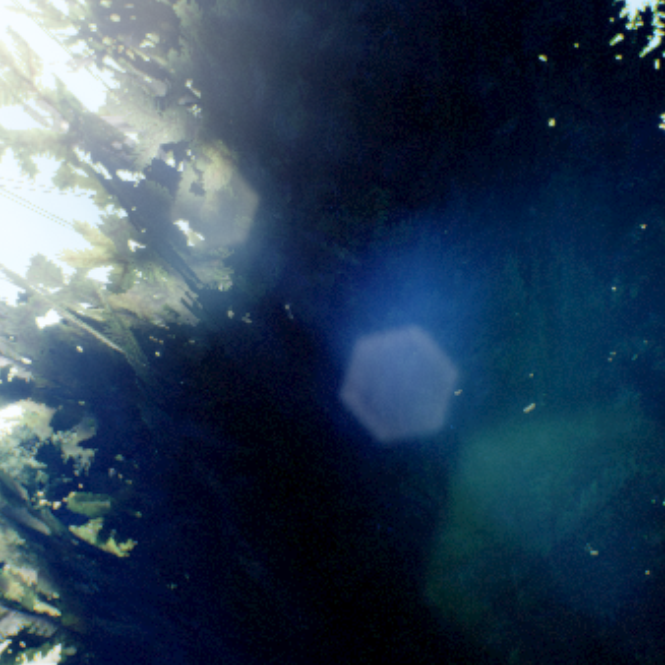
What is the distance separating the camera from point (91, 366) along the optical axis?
1743mm

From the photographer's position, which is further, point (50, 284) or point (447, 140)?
point (50, 284)

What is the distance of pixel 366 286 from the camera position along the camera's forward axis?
1.73 metres

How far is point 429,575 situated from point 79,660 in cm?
86

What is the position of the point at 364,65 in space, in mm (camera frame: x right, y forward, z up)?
(112, 2156, 940)

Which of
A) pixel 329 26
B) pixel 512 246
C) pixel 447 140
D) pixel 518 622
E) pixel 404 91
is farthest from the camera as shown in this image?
pixel 512 246

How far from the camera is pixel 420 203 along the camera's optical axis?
224cm

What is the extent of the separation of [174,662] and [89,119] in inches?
65.5

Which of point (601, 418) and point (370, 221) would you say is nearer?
point (370, 221)

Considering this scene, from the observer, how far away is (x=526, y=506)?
1.50 metres

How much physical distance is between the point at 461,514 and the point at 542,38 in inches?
71.0

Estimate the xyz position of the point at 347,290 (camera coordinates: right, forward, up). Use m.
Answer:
(0.04, 1.78, 0.12)

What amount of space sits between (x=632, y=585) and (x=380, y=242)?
0.99 meters

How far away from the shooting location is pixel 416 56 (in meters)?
1.33

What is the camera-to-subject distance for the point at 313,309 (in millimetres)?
1732

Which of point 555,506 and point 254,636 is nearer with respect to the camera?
point 555,506

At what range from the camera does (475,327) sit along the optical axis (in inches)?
90.7

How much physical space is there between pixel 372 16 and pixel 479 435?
4.59 ft

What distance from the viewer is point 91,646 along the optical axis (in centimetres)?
153

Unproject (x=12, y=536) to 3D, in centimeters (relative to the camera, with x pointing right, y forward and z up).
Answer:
(-103, 203, -65)

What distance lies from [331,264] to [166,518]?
891 millimetres

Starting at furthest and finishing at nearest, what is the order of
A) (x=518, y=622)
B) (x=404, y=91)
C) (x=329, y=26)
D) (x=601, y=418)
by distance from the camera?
1. (x=601, y=418)
2. (x=404, y=91)
3. (x=329, y=26)
4. (x=518, y=622)

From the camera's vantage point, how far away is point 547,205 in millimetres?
1348
